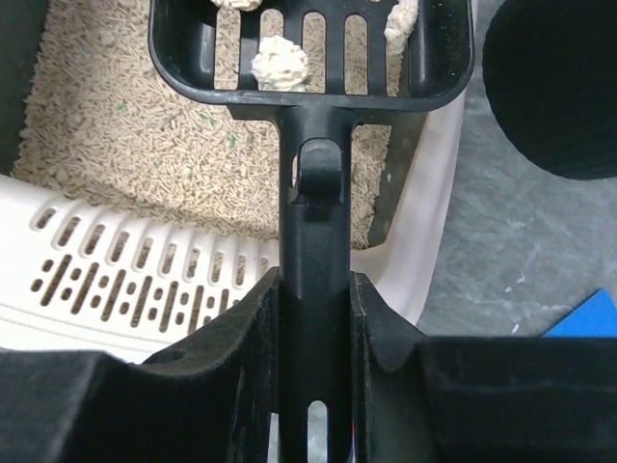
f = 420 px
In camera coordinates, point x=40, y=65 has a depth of 26.5 centimeters.
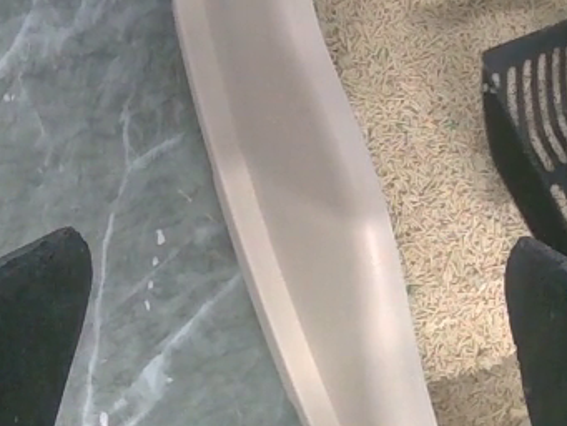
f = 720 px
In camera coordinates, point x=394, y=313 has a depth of 25.8 centimeters.
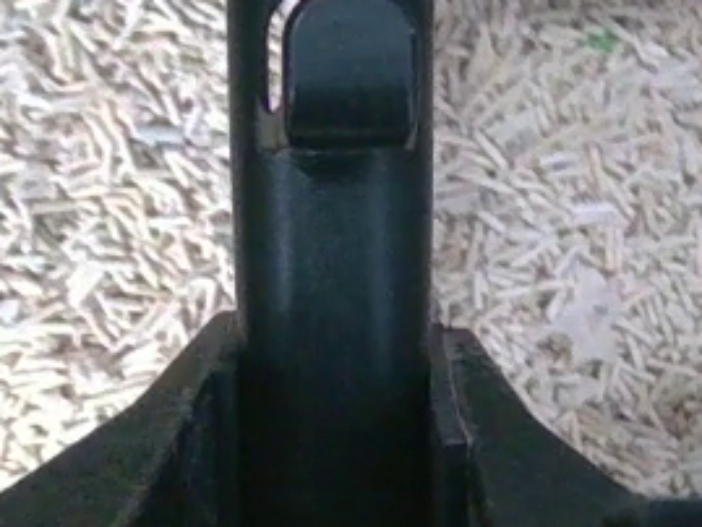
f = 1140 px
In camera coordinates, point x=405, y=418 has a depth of 12.2 centimeters.
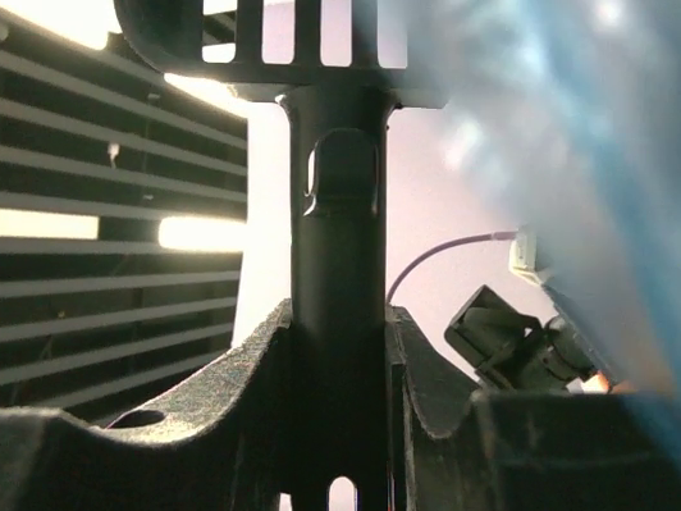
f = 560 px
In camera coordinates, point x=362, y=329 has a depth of 11.8 centimeters.
